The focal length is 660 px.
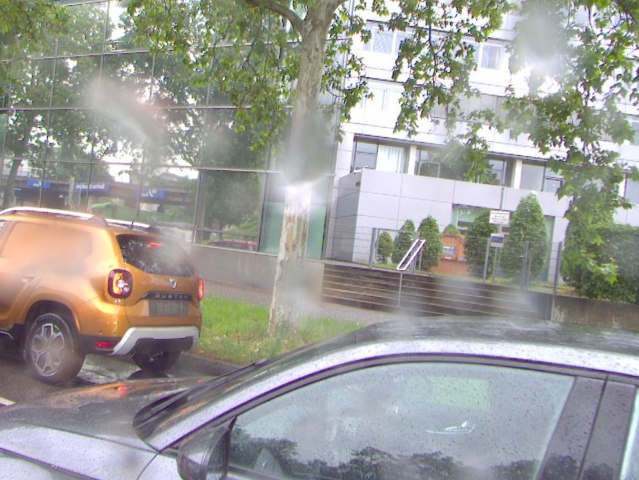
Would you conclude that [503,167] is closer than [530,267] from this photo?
No

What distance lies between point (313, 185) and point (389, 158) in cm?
3685

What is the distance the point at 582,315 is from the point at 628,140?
861 centimetres

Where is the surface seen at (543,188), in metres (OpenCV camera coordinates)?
(15.50, -3.45, 47.92)

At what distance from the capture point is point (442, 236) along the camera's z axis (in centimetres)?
3367

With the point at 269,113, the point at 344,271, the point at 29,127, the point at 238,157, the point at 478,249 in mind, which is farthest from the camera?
the point at 29,127

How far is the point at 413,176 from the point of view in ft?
149

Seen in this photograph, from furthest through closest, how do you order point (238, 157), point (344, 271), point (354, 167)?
point (354, 167) → point (238, 157) → point (344, 271)

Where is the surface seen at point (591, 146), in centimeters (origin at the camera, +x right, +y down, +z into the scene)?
(358, -119, 920)

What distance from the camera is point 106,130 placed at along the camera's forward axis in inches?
1209

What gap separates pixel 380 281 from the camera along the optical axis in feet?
65.4

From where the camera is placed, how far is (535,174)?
4893 centimetres

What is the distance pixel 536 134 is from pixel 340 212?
112 ft

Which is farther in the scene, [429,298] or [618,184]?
[429,298]

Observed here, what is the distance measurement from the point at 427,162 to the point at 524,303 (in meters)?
29.4

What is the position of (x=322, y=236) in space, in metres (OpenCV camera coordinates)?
(0.07, -0.09, 19.65)

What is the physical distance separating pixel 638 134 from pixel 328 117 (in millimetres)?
5619

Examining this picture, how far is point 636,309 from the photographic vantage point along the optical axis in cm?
1608

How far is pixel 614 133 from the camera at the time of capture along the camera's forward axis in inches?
360

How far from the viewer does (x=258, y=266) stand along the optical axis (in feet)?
67.2

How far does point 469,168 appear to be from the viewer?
12262mm

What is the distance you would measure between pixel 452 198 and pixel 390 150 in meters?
8.54

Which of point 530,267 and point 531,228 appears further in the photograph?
point 531,228
